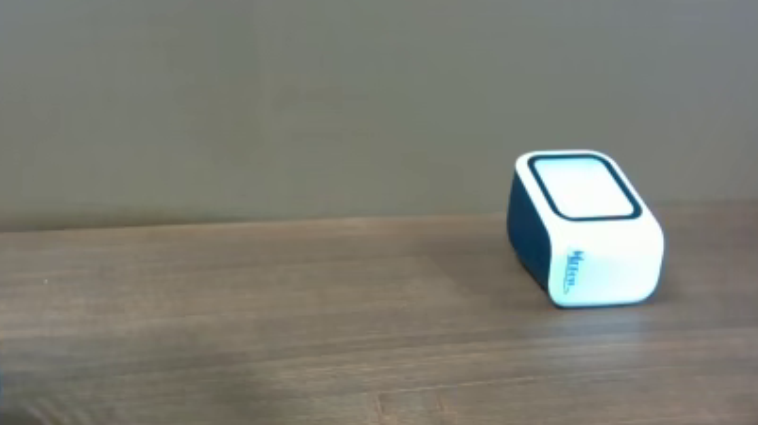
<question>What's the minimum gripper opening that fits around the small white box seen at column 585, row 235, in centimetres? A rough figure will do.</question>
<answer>About 12 centimetres.</answer>
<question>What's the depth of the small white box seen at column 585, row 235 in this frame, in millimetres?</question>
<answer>About 450 millimetres.</answer>
